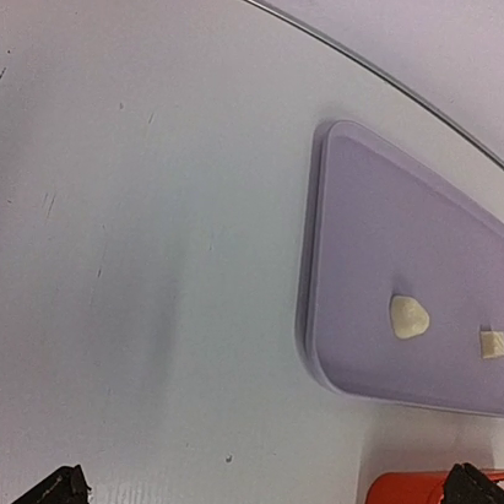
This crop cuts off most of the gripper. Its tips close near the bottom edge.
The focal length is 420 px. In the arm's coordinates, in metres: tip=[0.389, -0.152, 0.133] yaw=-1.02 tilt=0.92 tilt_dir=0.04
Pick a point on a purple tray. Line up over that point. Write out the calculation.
Purple tray: at (375, 202)
Going straight down, the gripper lands at: (132, 452)
Error right in the picture ~ 0.177 m
Error up in the picture ~ 0.186 m
Picture right, in the arm's axes = (cos(yaw), sin(yaw)) = (cos(-1.02), sin(-1.02)) = (0.523, -0.852)
Picture up, in the arm's axes = (-sin(yaw), cos(yaw)) = (0.852, 0.523)
Move = error right * picture right + error up * picture up = 0.177 * (0.523, -0.852) + 0.186 * (0.852, 0.523) = (0.251, -0.054) m
New position = tip + move = (0.389, -0.152) + (0.251, -0.054) = (0.640, -0.206) m
Length of the move = sqrt(0.251**2 + (-0.054)**2) = 0.257 m
Lined up already (within 0.02 m)? 0.257 >= 0.02, so no
